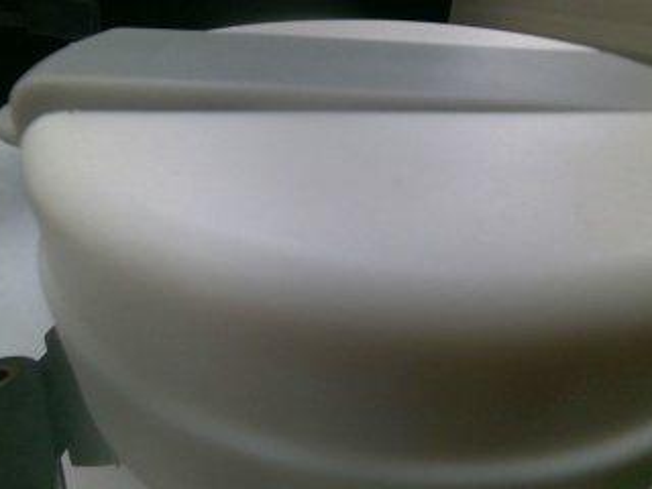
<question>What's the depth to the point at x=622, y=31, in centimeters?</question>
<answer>118.6 cm</answer>
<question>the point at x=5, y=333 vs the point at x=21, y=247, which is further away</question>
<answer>the point at x=21, y=247</answer>
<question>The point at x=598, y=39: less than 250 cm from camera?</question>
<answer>yes</answer>
